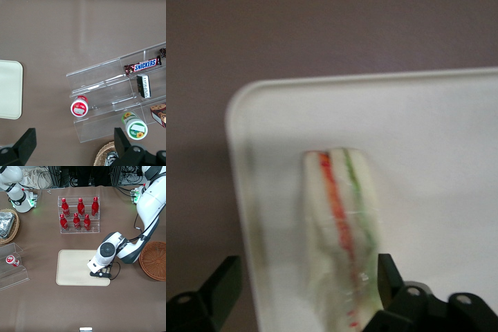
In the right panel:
What distance is the spot at pixel (x=429, y=171) from the camera at, in cm? Just the number. 23.8
I want the one farther from the camera, the cream tray at (x=471, y=173) or the sandwich at (x=340, y=229). cream tray
how much further is the spot at pixel (x=206, y=159) than the spot at pixel (x=324, y=287) from the cam
Answer in cm. Just the number. 4.8
Does the gap between the lens and the spot at pixel (x=176, y=130) exceed 40 cm? (Y/N) N
